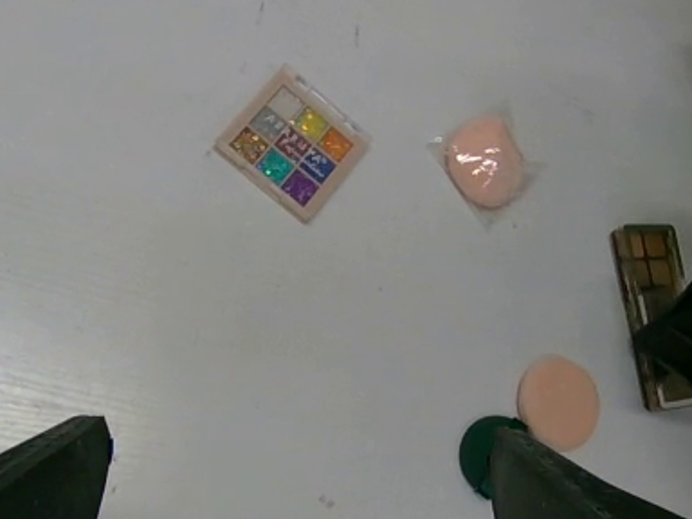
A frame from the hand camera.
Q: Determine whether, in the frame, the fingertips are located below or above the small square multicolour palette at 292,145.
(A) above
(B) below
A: B
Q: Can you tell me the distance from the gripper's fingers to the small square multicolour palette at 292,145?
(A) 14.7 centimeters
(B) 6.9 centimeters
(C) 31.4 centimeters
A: C
